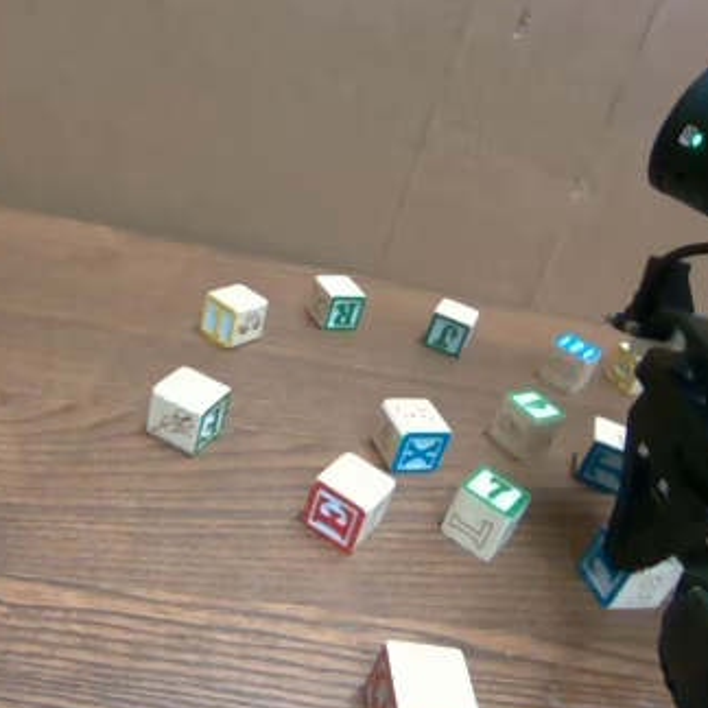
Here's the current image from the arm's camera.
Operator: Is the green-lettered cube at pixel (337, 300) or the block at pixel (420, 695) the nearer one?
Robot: the block
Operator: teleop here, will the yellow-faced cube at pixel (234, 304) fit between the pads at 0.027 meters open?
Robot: no
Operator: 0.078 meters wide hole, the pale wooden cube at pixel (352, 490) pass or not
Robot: yes
